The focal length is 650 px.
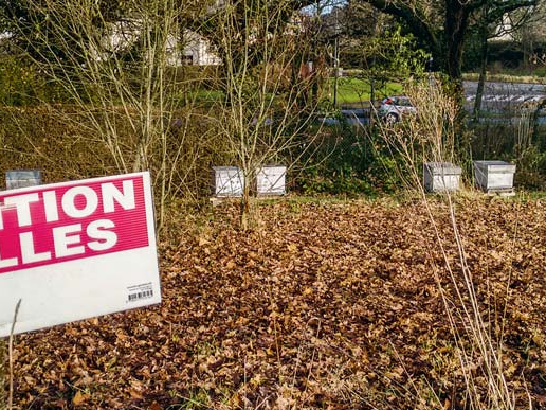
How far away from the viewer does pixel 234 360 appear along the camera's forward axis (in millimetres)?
4074

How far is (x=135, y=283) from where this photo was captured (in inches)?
73.9

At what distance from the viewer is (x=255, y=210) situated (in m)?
7.35

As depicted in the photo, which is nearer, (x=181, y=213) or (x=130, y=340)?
(x=130, y=340)

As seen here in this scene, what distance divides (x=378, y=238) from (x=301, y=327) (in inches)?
107

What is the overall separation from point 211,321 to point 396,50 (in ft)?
22.6

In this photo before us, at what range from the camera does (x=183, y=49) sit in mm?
6569

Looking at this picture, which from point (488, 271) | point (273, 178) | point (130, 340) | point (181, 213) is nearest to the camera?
point (130, 340)

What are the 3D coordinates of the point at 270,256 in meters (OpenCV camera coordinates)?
(-0.02, 0.51, 6.40)

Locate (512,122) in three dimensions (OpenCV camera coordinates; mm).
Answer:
(4585, -1579, 12394)

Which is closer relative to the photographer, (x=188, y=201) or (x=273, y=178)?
(x=188, y=201)

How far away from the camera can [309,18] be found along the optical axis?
32.8 feet

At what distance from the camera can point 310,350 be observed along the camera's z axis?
13.6 ft

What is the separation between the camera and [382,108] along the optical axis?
1323 centimetres

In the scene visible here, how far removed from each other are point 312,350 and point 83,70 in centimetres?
344

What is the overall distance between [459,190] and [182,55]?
191 inches

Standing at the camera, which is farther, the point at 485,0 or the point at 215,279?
the point at 485,0

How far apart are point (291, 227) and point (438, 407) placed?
14.4ft

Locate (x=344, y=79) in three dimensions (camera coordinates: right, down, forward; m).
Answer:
(1.21, -2.12, 11.03)

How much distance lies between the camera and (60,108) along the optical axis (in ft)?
26.1

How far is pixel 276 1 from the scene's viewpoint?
7860 millimetres

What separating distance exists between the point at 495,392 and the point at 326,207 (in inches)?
267

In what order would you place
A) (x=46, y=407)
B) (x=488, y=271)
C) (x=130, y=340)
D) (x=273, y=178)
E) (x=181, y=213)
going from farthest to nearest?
(x=273, y=178), (x=181, y=213), (x=488, y=271), (x=130, y=340), (x=46, y=407)
